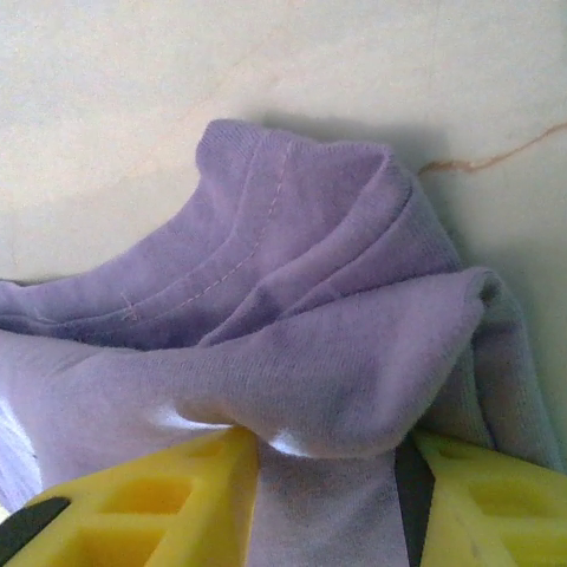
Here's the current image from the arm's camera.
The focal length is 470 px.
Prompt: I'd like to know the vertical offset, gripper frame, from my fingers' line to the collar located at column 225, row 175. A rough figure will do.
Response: 5 cm up

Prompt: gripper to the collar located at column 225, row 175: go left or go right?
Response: Left

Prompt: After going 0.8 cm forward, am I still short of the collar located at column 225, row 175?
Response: Yes

